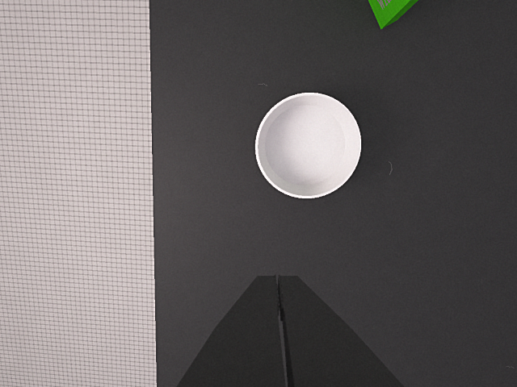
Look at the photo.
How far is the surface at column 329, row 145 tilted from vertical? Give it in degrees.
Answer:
90
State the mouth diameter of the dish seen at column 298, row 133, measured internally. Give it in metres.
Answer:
0.09
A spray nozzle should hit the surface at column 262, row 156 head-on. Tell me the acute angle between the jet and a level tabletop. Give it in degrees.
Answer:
13
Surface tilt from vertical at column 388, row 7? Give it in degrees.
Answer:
0
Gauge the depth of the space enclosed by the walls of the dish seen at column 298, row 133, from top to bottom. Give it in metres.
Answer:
0.03
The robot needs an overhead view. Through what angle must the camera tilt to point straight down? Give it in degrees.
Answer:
11
